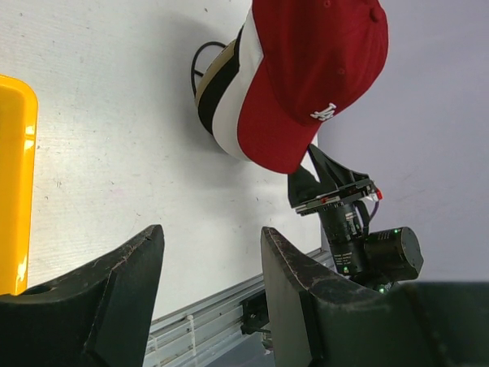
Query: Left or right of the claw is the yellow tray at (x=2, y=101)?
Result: left
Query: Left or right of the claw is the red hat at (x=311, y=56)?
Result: right
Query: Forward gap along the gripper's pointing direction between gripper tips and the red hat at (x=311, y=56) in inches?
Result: 10.3
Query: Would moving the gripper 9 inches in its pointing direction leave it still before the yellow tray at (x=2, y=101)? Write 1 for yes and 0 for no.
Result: 0
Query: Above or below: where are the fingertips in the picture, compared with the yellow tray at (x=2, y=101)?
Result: below
